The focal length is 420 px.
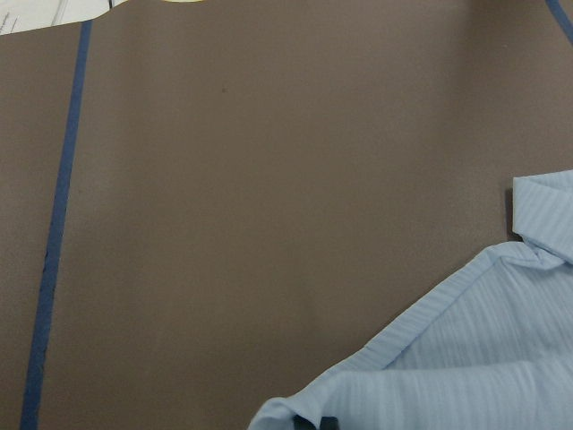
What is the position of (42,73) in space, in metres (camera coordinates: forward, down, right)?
(0.356, -0.123, -0.210)

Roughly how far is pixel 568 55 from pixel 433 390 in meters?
0.28

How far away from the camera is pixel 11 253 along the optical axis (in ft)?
0.91

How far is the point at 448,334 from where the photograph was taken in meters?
0.23

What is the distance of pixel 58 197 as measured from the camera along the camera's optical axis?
0.967ft

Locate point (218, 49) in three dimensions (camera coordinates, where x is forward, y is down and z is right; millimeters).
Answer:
(351, -141, -58)

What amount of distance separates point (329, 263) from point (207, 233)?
0.08 metres

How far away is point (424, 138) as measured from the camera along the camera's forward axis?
29.2 cm

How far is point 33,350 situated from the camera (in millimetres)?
245

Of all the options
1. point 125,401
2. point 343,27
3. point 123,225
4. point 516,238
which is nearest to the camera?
point 125,401

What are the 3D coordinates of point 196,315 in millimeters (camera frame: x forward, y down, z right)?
(247, 58, -54)

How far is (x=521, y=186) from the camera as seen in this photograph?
0.27m

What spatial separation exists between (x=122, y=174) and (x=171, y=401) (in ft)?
0.53

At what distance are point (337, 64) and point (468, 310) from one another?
0.21 metres

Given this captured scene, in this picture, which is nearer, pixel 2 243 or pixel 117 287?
pixel 117 287

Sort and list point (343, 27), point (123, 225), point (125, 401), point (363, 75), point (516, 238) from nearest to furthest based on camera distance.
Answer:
point (125, 401)
point (516, 238)
point (123, 225)
point (363, 75)
point (343, 27)

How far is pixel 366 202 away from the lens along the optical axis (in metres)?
0.27

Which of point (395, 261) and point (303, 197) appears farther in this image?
point (303, 197)

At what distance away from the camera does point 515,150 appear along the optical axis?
28.2 cm

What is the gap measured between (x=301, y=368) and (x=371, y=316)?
49mm

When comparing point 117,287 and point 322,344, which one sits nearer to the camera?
point 322,344

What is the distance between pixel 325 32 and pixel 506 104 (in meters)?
0.15

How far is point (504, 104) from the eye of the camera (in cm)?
30.0
